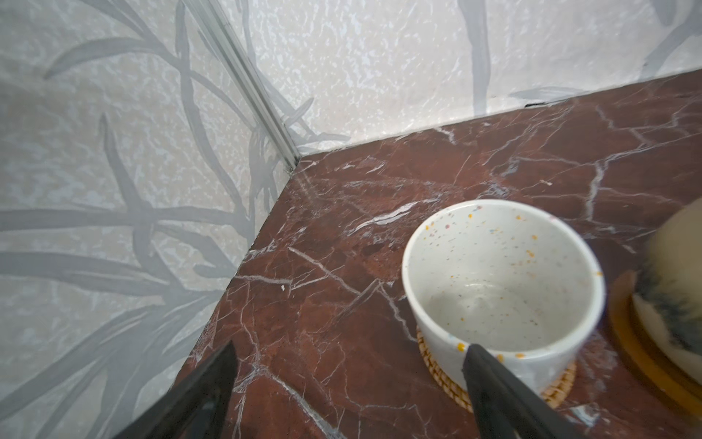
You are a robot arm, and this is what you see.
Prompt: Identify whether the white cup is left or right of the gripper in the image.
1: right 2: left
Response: 1: right

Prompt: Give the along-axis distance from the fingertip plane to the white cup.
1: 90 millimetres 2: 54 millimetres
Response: 1: 90 millimetres

